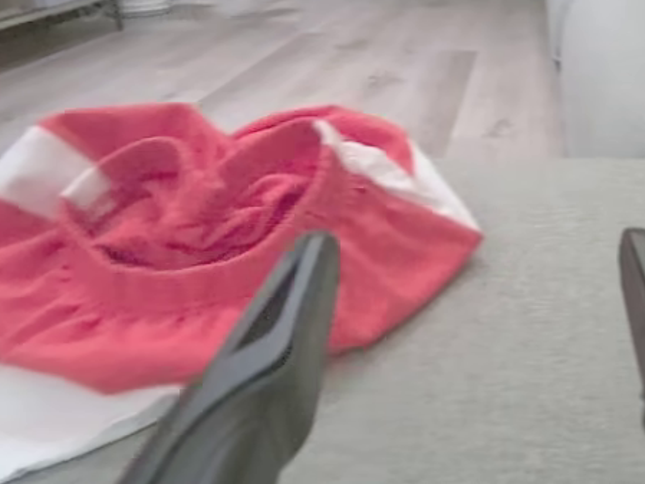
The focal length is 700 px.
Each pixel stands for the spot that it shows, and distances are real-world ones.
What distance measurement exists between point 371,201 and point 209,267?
7.6 cm

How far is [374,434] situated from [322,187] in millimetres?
103

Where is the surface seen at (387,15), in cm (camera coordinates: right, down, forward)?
(28.4, -101.3, 309.5)

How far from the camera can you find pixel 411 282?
31.6cm

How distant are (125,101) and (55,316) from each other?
190.0 cm

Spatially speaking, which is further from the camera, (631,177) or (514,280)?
(631,177)

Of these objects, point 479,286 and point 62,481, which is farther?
point 479,286

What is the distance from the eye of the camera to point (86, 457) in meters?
0.279

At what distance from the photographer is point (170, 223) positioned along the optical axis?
0.312 meters

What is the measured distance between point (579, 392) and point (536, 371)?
20 millimetres

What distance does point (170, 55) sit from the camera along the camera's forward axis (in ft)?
8.535

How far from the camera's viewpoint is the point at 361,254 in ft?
0.991

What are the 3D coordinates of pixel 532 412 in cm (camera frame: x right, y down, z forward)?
(7.6, 6.3, 25.1)

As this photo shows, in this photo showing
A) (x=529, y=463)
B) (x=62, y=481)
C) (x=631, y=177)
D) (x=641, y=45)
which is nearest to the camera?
(x=529, y=463)

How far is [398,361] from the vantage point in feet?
0.948

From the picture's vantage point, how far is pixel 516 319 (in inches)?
11.78

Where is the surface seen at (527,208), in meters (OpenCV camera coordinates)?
(0.119, -0.019, 0.395)

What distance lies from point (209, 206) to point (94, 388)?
0.268ft

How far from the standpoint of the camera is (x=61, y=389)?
0.304 metres

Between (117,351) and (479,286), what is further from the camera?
(479,286)

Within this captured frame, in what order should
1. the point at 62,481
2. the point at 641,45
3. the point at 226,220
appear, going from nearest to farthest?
1. the point at 62,481
2. the point at 226,220
3. the point at 641,45

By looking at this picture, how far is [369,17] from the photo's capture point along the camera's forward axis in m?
3.048

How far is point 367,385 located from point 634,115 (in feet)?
1.786
